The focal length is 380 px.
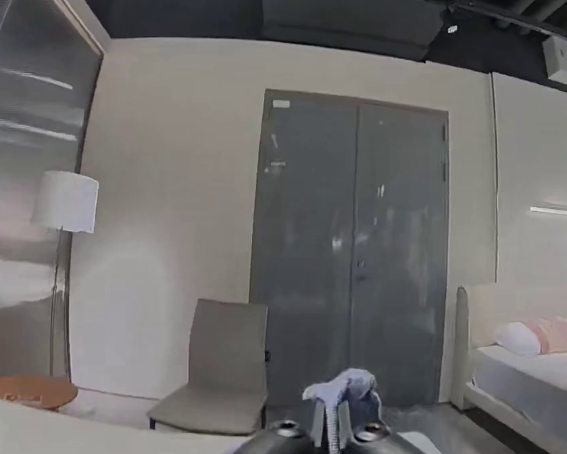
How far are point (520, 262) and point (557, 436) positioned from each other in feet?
5.398

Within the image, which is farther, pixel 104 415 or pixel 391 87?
pixel 391 87

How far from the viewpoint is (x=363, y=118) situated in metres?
2.767

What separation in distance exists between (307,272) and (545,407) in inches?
68.35

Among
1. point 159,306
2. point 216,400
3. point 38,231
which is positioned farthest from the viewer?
point 159,306

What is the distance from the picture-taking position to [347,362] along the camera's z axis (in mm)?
2602

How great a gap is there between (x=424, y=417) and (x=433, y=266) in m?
1.112

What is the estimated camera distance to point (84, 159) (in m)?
2.683

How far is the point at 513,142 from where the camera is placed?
9.056 feet

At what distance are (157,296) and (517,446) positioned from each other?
8.148 ft

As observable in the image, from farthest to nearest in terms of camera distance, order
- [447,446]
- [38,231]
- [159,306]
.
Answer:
[159,306], [38,231], [447,446]

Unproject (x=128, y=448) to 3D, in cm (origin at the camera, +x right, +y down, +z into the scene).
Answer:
(-44.8, 59.6, 90.3)

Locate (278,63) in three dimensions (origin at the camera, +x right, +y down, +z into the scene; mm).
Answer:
(-63, -1246, 2796)

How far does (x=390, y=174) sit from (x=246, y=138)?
3.552 ft

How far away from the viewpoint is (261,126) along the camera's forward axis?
274.6 cm

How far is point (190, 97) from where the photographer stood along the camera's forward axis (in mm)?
2758

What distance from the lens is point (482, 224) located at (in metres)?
2.707

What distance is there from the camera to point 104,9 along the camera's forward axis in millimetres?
2864

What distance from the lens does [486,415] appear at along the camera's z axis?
6.999 ft

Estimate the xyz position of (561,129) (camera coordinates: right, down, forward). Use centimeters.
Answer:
(248.0, -91.9, 279.0)

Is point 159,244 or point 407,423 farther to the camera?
point 159,244

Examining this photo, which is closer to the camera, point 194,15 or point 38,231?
point 38,231

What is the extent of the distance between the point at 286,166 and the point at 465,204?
1403 mm
